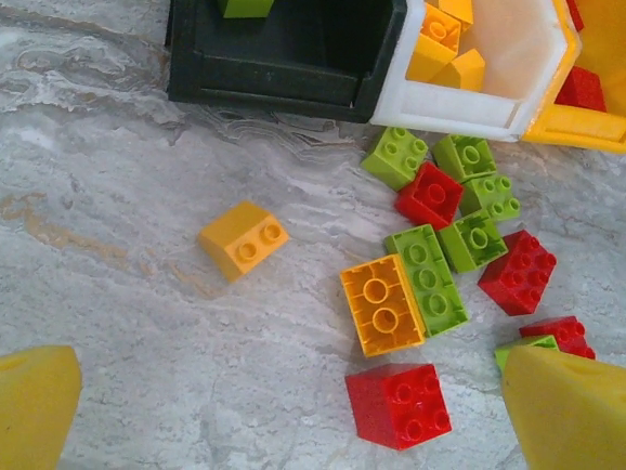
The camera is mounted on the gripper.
Which horizontal direction does the white bin at (516, 34) take toward the black bin at (299, 53) in this image, right or left?
left

what side of the green lego at (437, 296) is the gripper on, horizontally speaking, in this image?
left

which direction does the orange-yellow lego at (247, 234) need to be dragged to reach the green lego at (437, 296), right or left?
right

